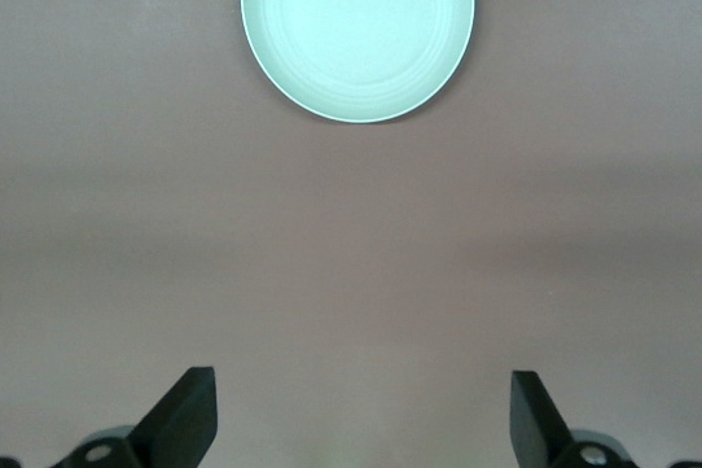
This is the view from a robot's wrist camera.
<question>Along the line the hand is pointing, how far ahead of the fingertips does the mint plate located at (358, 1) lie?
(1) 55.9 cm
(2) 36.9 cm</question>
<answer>(2) 36.9 cm</answer>
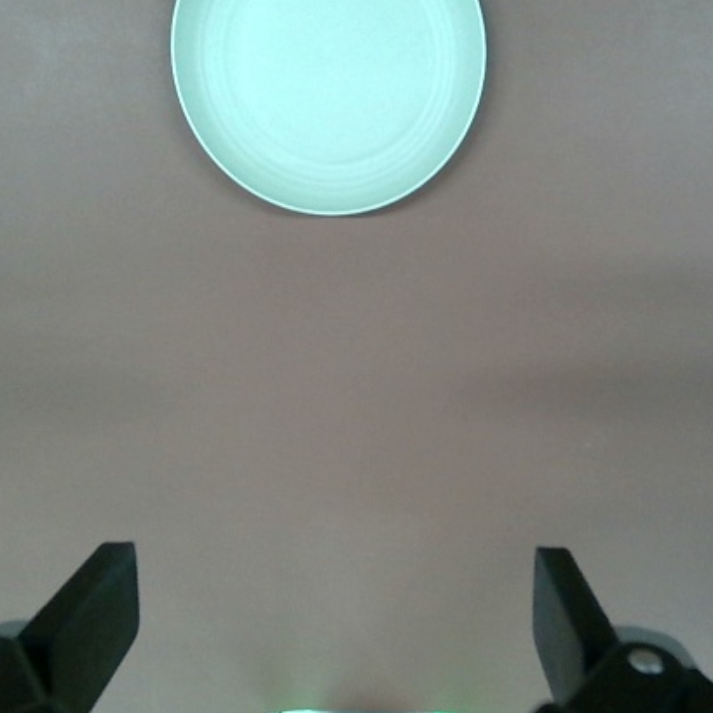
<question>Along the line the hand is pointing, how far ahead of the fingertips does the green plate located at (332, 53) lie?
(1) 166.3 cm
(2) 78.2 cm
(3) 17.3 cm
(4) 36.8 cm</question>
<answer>(4) 36.8 cm</answer>
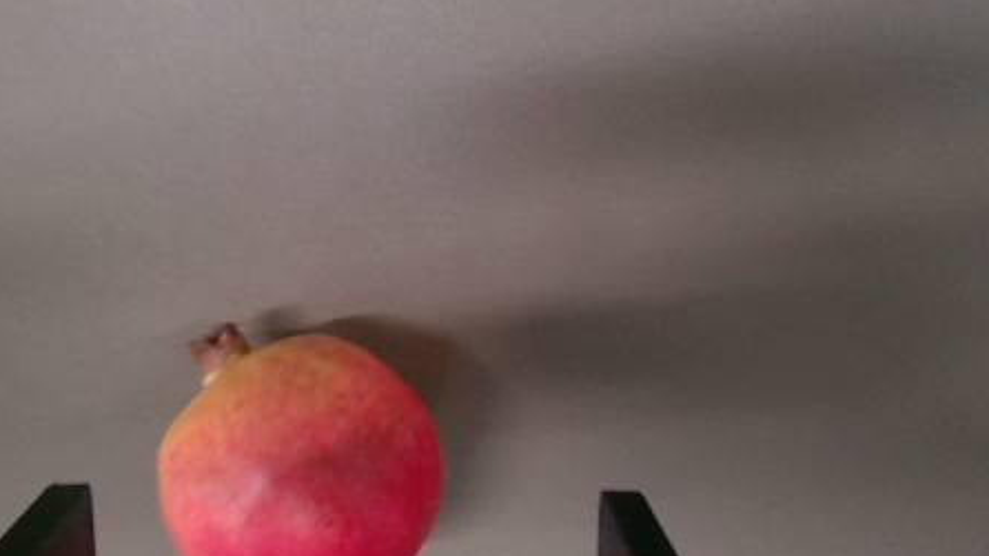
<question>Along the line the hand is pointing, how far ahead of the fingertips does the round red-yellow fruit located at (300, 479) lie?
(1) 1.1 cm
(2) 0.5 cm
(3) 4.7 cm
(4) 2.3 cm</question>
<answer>(3) 4.7 cm</answer>
